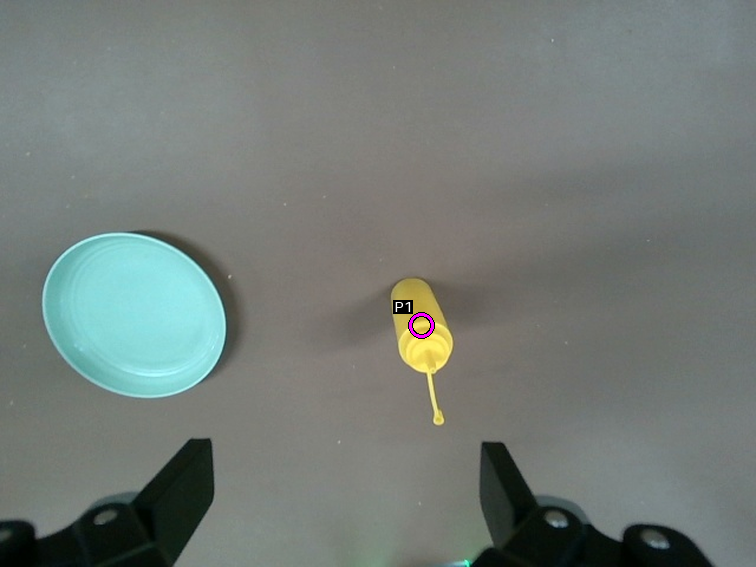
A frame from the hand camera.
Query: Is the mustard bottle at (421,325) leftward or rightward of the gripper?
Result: right
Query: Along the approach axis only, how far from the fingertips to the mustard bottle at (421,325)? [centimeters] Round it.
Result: 24 cm
